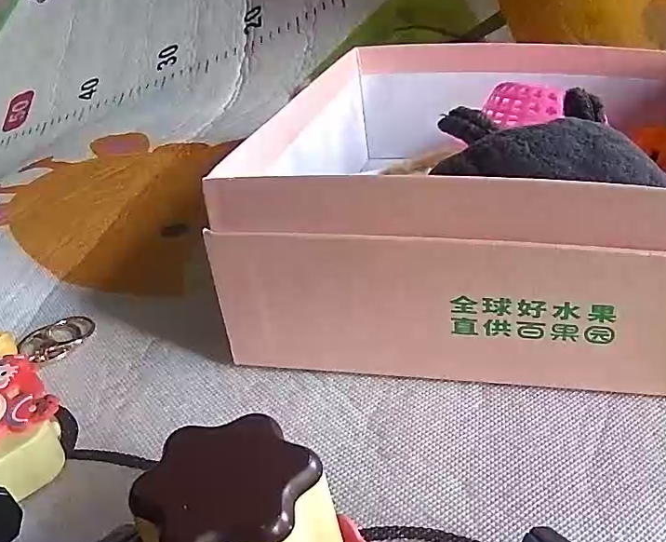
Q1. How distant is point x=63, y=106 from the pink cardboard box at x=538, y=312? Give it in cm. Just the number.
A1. 65.0

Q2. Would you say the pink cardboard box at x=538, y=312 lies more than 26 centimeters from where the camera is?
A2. no

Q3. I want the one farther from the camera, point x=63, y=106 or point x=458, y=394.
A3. point x=63, y=106

